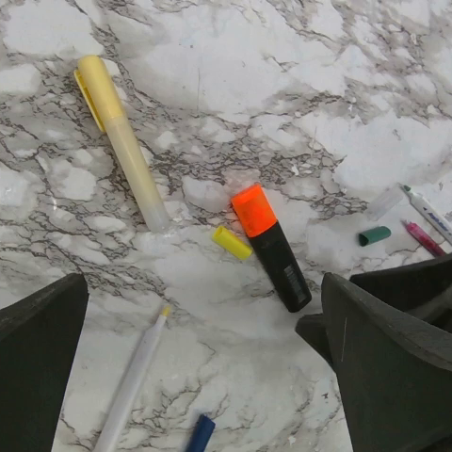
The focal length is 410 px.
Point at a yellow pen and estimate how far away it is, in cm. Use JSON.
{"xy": [121, 141], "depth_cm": 25.5}
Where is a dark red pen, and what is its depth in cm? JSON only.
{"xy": [423, 238], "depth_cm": 39.8}
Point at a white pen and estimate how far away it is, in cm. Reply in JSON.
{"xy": [433, 215], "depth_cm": 40.2}
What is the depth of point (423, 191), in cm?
40.8
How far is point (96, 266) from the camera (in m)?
0.267
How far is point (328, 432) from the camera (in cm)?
35.1
